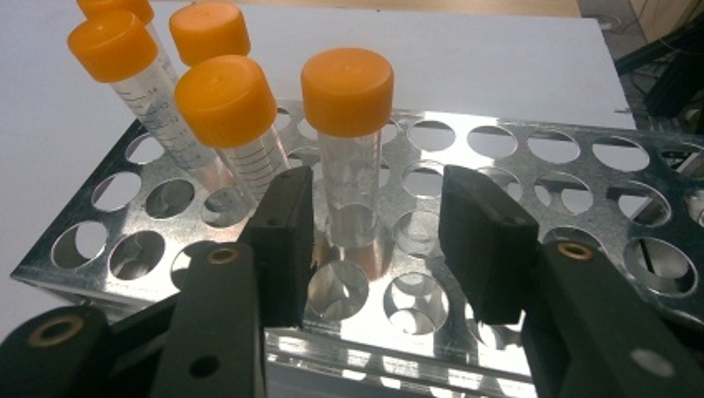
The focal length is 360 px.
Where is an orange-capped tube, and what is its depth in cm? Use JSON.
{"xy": [206, 25], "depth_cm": 9.8}
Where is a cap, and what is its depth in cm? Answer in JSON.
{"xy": [226, 103], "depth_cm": 7.5}
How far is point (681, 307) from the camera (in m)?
0.099
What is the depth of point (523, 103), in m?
0.262
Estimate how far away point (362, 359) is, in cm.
10.6
